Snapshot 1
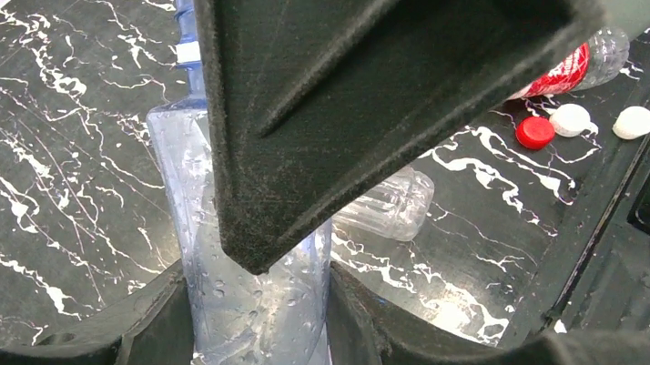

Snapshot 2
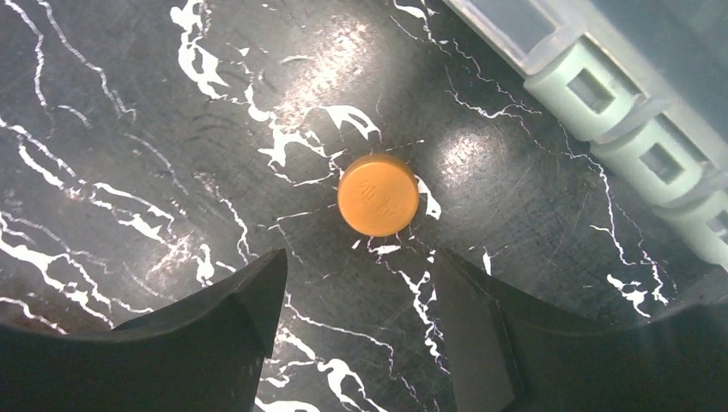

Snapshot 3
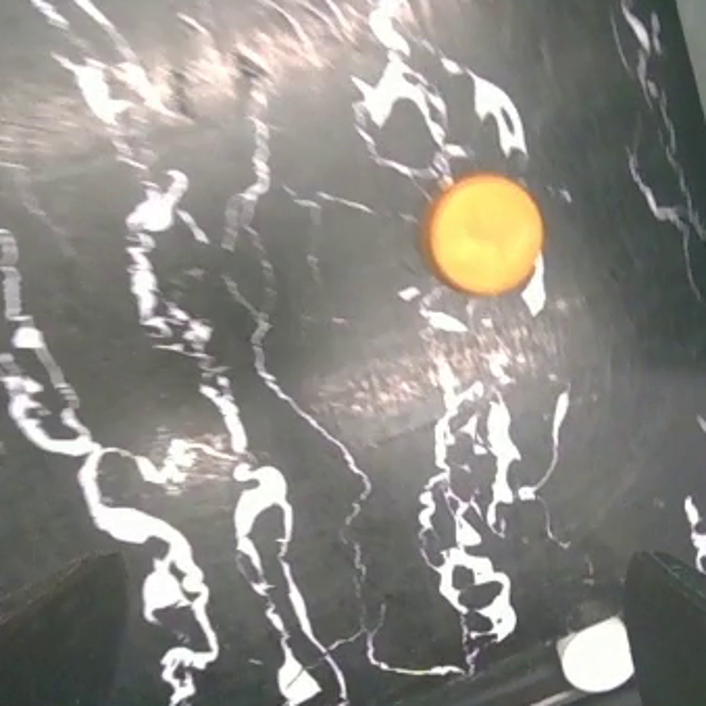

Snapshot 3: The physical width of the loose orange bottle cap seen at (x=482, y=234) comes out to 4.1 cm.
